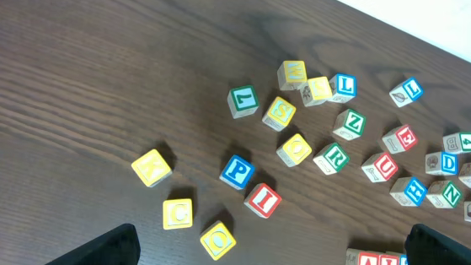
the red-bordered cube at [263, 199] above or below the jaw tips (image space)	above
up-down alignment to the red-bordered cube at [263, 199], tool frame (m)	0.127 down
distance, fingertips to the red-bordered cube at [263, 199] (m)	0.227
